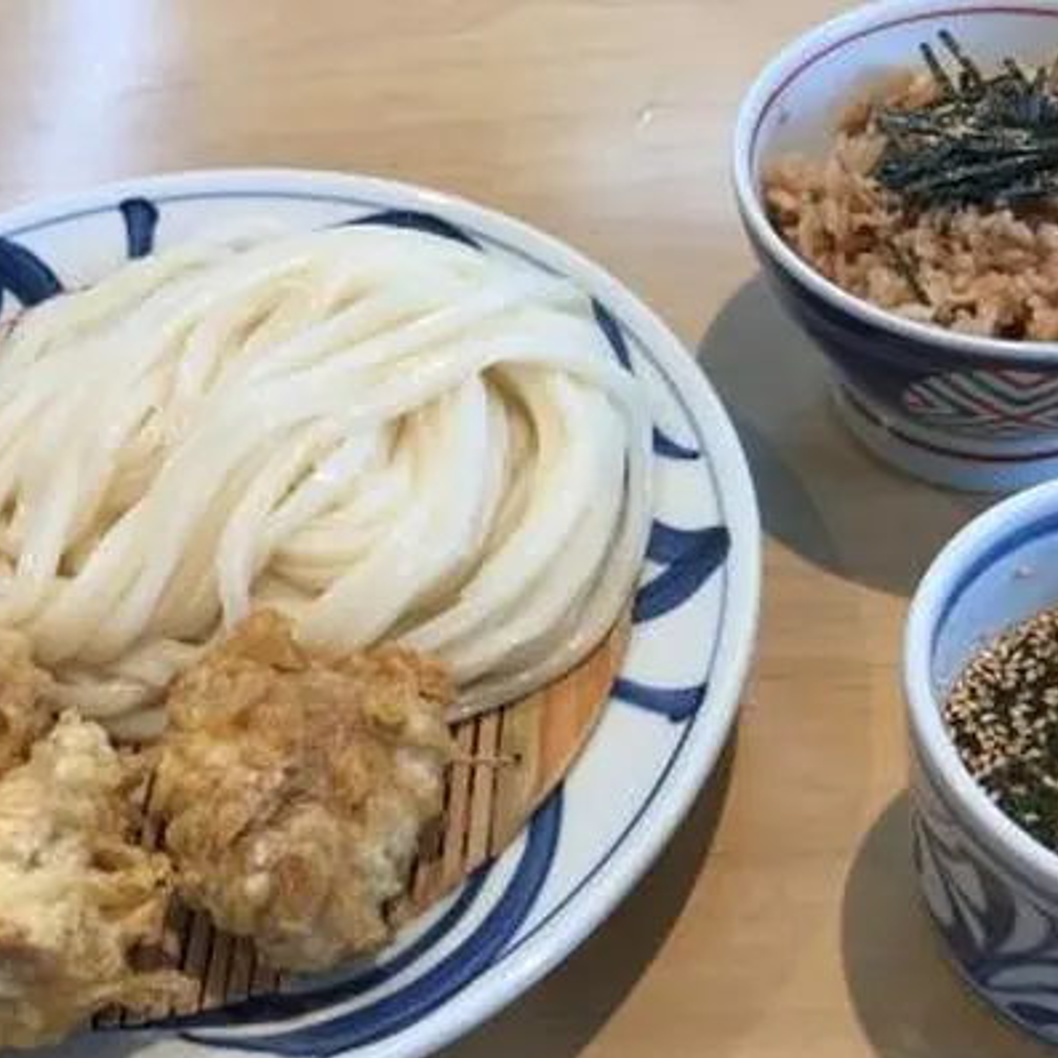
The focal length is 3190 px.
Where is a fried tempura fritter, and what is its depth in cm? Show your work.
Location: (299, 790)
Edges: (283, 968), (289, 624)
Span in the image = sqrt((289 - 283)^2 + (968 - 624)^2) = 344 px
Real span ≈ 6.2 cm
Distance = focal length * real span / span in the image = 3190 * 6.2 / 344 = 57.5 cm
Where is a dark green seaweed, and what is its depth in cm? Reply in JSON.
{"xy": [1014, 129], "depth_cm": 68.2}
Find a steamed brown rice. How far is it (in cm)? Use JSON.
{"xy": [1032, 246], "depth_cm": 67.1}
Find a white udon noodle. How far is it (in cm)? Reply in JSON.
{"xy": [294, 467], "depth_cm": 64.3}
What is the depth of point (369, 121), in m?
0.81
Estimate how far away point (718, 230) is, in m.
0.76
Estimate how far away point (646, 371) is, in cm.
67.7
